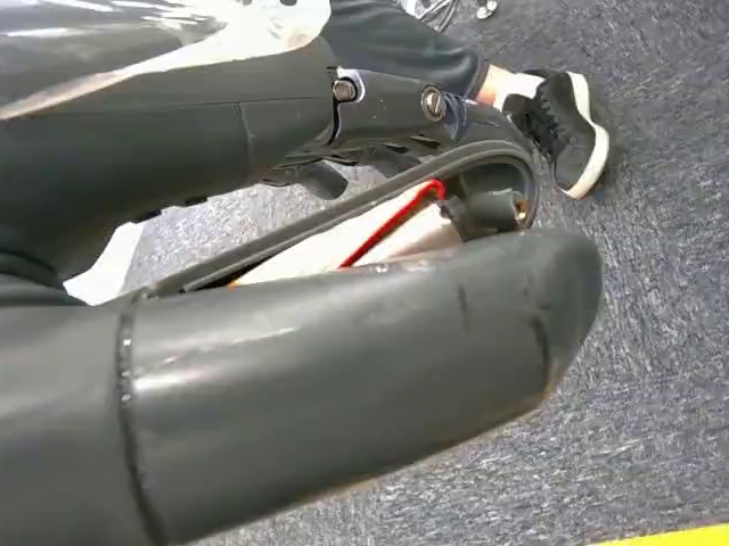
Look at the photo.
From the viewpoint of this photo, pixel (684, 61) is 0.716 m away.
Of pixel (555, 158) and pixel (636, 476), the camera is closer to pixel (636, 476).
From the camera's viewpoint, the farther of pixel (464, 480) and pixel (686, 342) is pixel (464, 480).
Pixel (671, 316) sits 0.577 m from the camera.
